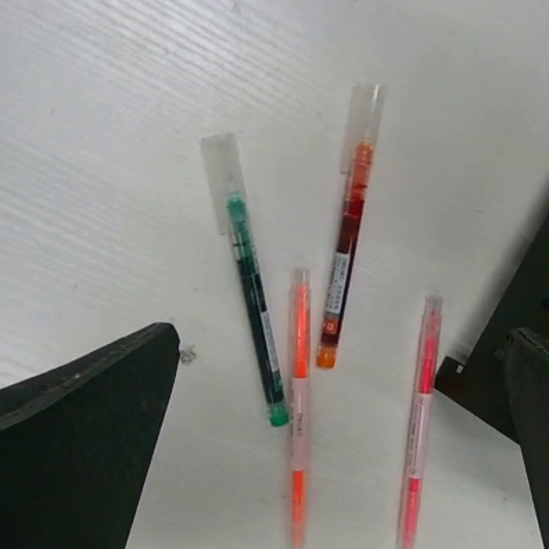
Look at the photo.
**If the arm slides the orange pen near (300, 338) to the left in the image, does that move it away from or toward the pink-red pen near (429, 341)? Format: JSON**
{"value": "away from"}

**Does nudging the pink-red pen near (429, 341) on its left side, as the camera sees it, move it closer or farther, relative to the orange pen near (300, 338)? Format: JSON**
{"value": "farther"}

